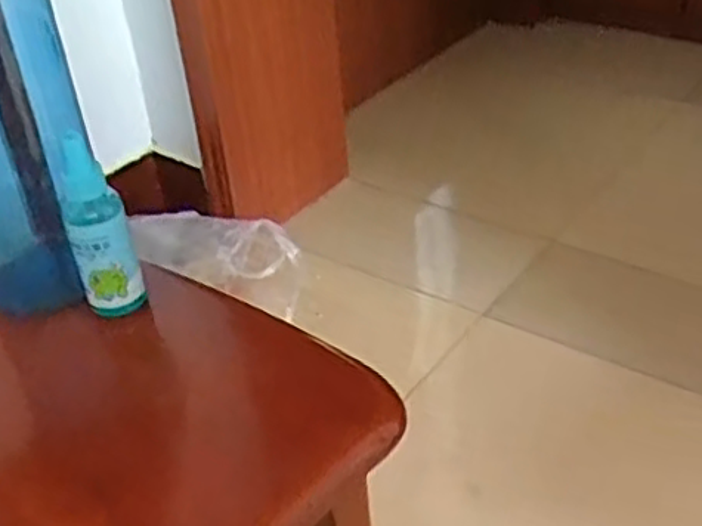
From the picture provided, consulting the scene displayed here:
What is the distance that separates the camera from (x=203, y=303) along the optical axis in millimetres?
656

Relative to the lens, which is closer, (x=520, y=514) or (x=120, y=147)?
(x=520, y=514)

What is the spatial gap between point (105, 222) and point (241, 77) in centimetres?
72.9

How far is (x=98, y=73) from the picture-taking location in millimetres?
1357

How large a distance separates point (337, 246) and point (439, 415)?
62.9 centimetres

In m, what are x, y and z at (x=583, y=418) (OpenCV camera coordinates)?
(0.290, 0.195, 1.088)

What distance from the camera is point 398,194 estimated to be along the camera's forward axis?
1646 mm

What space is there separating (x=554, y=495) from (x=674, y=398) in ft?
0.668

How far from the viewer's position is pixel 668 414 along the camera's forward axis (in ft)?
3.489

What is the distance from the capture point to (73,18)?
1315 millimetres

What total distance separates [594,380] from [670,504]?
18.2 centimetres

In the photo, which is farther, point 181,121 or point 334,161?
point 334,161

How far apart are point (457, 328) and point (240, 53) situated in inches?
20.28

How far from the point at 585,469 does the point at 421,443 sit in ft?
0.657

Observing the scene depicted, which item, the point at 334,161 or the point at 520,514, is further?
the point at 334,161

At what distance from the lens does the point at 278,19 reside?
128.6 cm

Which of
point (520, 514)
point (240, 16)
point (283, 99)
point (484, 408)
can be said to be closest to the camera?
point (520, 514)

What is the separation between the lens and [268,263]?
1.232m

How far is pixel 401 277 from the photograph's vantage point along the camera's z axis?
1.721m

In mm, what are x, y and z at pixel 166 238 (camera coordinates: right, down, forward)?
(-249, -33, 1188)

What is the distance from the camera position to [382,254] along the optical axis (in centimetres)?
169.6

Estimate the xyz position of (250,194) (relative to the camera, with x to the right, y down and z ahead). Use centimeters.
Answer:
(-16.1, -11.0, 141.1)

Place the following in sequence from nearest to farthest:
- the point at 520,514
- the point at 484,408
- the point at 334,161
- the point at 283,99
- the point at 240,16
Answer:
the point at 520,514 < the point at 484,408 < the point at 240,16 < the point at 283,99 < the point at 334,161
